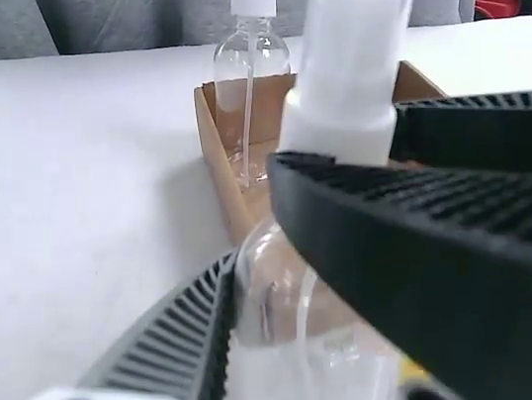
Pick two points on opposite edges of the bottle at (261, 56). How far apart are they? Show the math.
True span ~ 4.1 cm
Edges: (214, 56), (288, 56)
Apparent span = 288 - 214 = 74 px
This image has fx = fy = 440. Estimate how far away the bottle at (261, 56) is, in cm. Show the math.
Depth = focal length * true span / apparent span = 440 * 4.1 / 74 = 24.4 cm
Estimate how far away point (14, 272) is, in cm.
24.6
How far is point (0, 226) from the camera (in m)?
0.271
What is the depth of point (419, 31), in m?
0.523
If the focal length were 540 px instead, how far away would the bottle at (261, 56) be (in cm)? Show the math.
Depth = focal length * true span / apparent span = 540 * 4.1 / 74 = 29.9 cm
